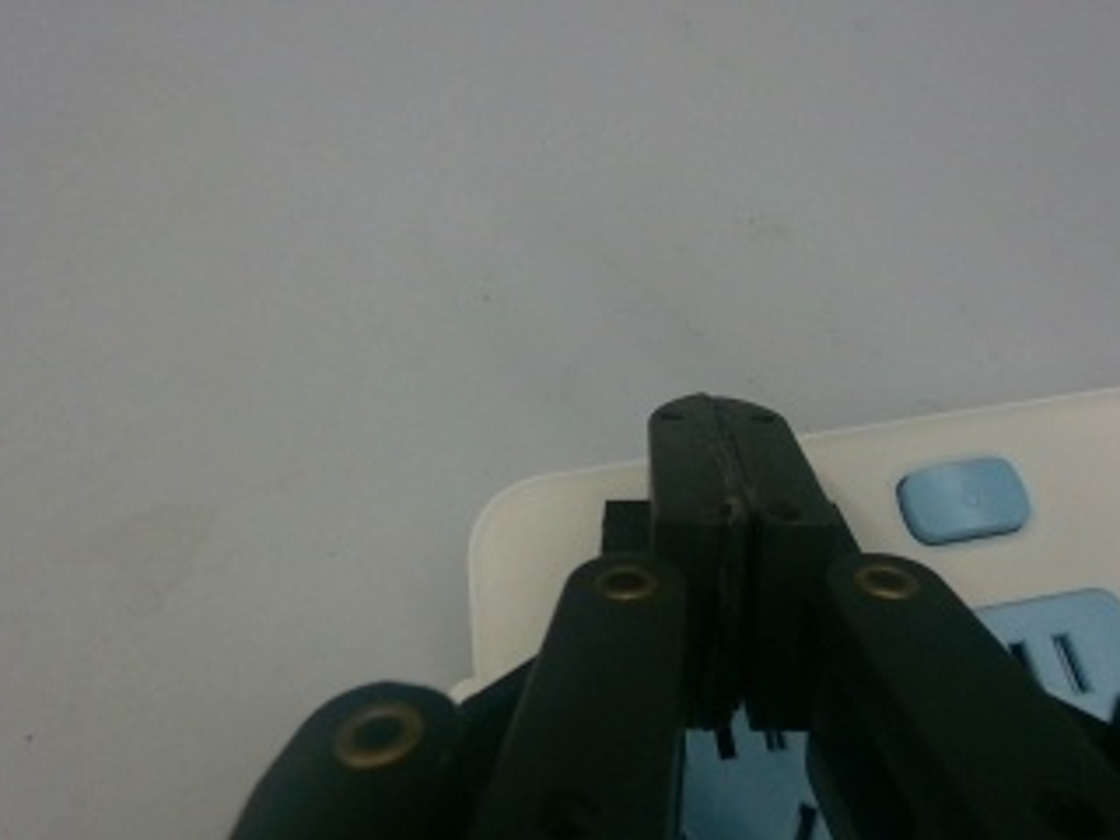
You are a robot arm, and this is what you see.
Input: Placing a thin print of this photo face up on a lightbox and looking down, which side would the white power strip appear on: right or left?
Output: right
Input: Which side of the white power strip do I nudge, right or left, so it ends up closer to the middle of the image?
Output: right
